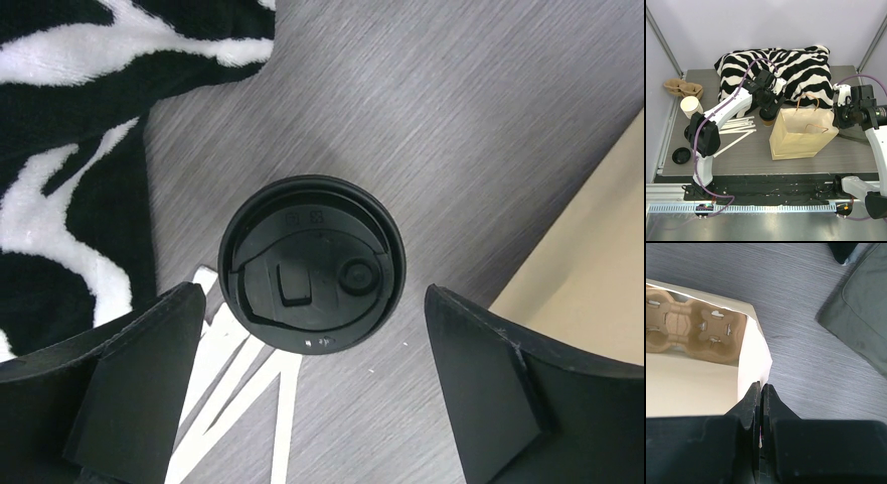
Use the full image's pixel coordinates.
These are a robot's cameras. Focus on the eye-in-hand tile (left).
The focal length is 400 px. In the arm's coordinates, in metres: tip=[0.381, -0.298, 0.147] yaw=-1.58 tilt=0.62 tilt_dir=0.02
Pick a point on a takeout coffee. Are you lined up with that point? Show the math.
Takeout coffee: at (311, 263)
Spot straight below the gripper: (315, 271)
Error right in the image ≈ -0.002 m
Error up in the image ≈ 0.004 m
Image right, in the arm's axes = (cos(yaw), sin(yaw)) = (cos(-1.58), sin(-1.58)) = (-0.009, -1.000)
Image up, in the arm's axes = (-sin(yaw), cos(yaw)) = (1.000, -0.009)
Move = error right * image right + error up * image up = -0.002 * (-0.009, -1.000) + 0.004 * (1.000, -0.009) = (0.004, 0.002) m
Goal = tip + move = (0.381, -0.298) + (0.004, 0.002) = (0.385, -0.296) m
Distance to move = sqrt(0.004^2 + 0.002^2) = 0.004 m
Lined up (within 0.02 m)? 0.004 < 0.02, so yes
